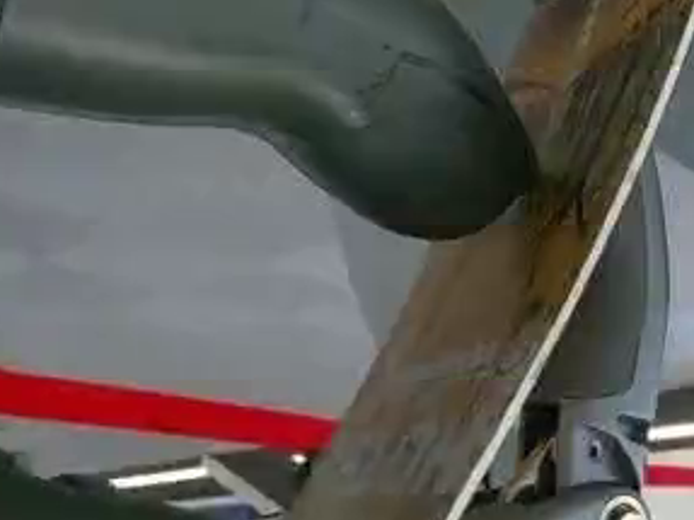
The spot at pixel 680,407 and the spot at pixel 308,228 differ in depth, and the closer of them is the spot at pixel 308,228.
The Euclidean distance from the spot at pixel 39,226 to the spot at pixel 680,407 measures 3.8 m.
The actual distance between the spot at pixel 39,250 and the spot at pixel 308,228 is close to 0.9 m.
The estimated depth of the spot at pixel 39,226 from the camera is 3.4 m.
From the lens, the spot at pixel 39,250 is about 3.6 m away.
